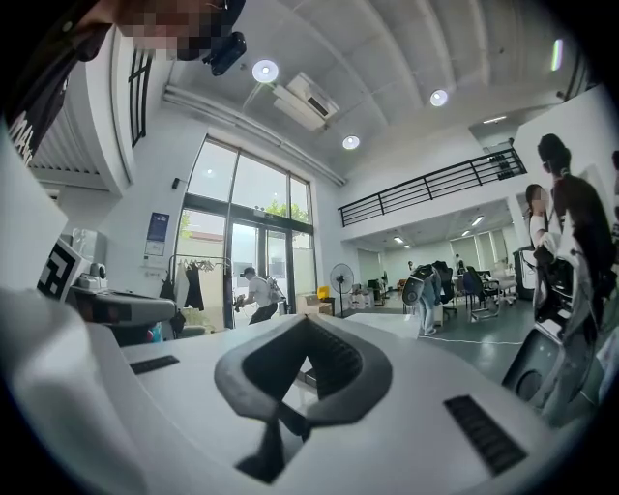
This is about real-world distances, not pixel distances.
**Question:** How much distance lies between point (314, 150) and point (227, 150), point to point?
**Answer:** Approx. 10.6 ft.

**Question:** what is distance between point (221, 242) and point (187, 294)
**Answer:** Approx. 4.1 ft.

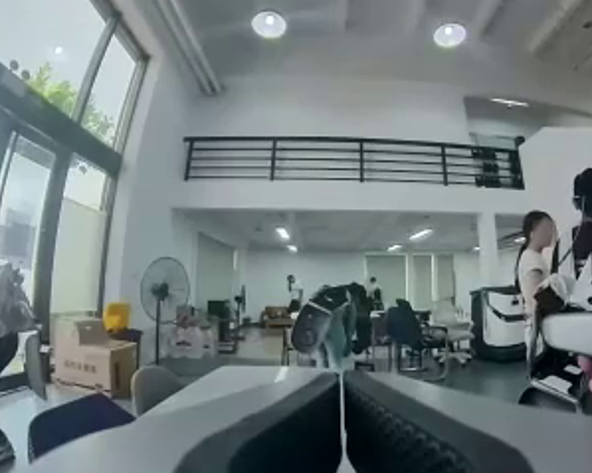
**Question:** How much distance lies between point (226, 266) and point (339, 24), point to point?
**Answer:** Approx. 19.3 ft.

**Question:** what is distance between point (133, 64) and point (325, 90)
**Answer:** Approx. 10.6 ft.

